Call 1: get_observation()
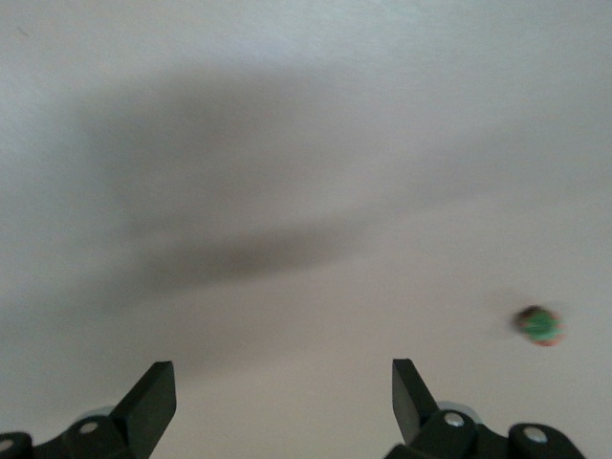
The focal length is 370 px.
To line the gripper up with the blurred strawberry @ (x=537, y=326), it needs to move 212 mm to the right.
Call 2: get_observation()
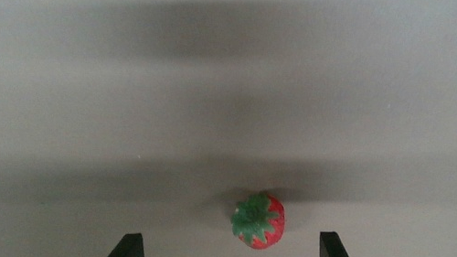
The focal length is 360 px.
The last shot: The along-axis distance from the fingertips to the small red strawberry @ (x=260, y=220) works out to 39 mm.
